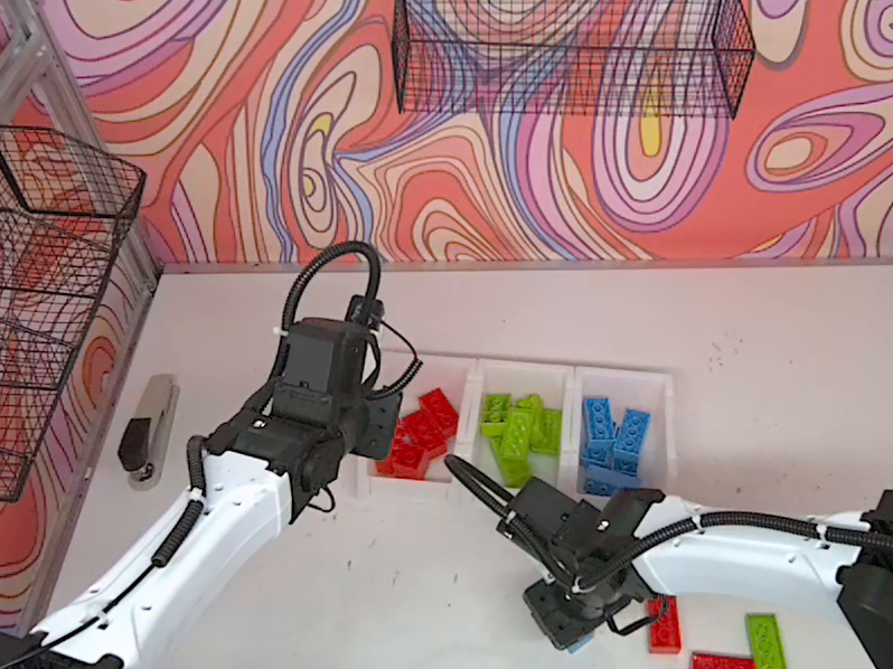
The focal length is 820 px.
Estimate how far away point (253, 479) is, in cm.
56.2
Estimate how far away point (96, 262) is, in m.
0.807
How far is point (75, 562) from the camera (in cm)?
94.7
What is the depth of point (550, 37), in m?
1.016
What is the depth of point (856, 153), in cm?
114.9
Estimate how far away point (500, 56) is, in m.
1.052
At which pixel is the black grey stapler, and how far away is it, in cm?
(147, 432), 99.7 cm
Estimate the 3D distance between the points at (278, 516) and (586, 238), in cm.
79.7
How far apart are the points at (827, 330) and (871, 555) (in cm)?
72.2
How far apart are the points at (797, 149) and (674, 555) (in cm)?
74.0
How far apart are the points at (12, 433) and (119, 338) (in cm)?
47.5
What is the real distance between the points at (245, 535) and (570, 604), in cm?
34.5
